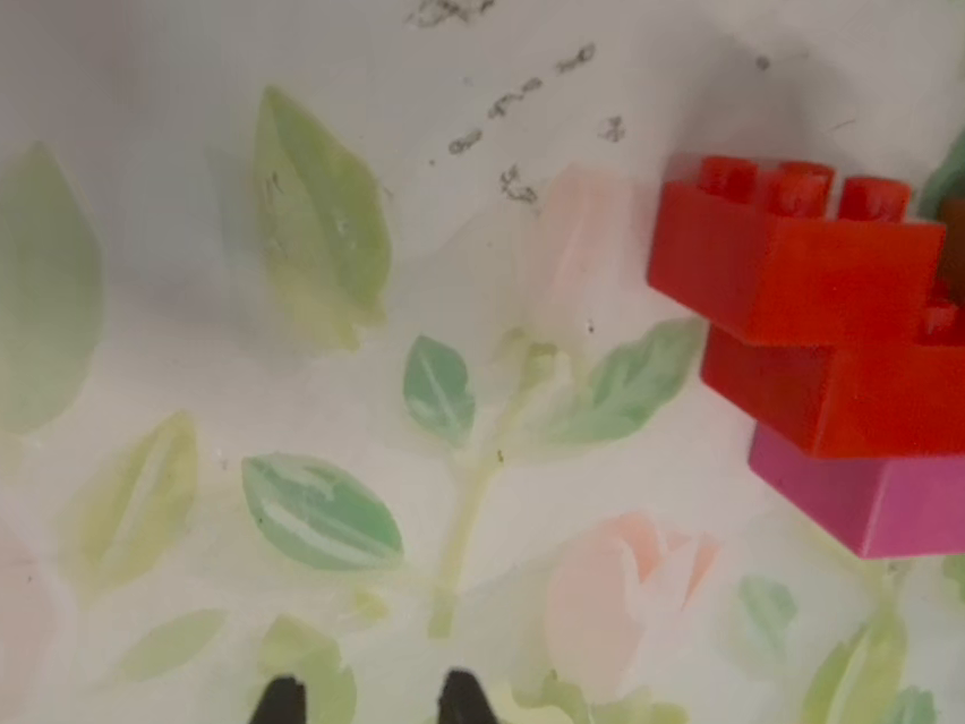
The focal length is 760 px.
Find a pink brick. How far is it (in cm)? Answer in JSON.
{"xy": [934, 503], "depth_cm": 14.3}
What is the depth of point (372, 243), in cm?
13.7
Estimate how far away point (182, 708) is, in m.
0.15
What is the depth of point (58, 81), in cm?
12.0
